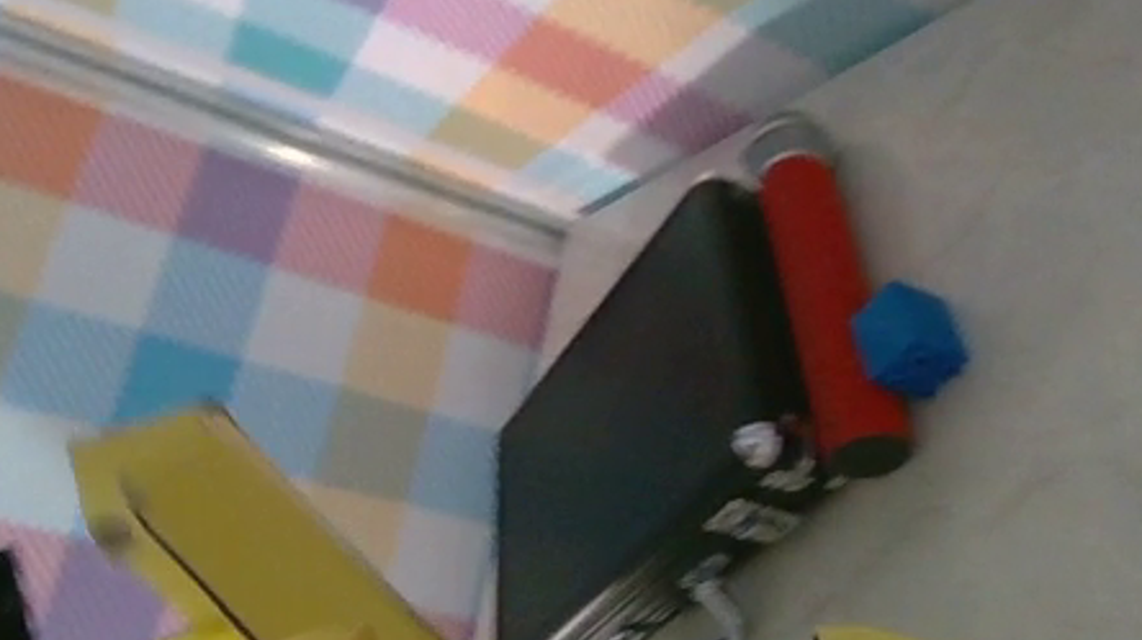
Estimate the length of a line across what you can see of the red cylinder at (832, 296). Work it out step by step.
Real span ≈ 4.0 cm
Edge pixels: (789, 307), (869, 287)
Apparent span = √((869 - 789)² + (307 - 287)²) = 82 px
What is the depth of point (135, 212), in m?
0.868
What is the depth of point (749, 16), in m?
0.598
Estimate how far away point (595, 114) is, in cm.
76.7
